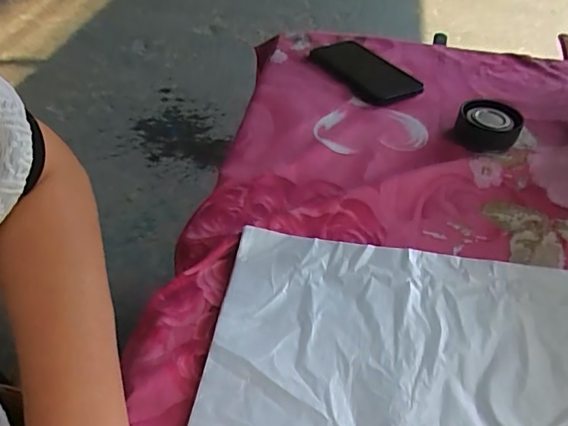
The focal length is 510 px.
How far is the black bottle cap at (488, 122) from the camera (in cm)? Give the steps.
Endpoints: (453, 125), (523, 125)
Real size ~ 7.8 cm
Size in pixels = 523 - 453 = 70 px
Distance from the camera = focal length * real size / size in pixels = 510 * 7.8 / 70 = 56.8 cm
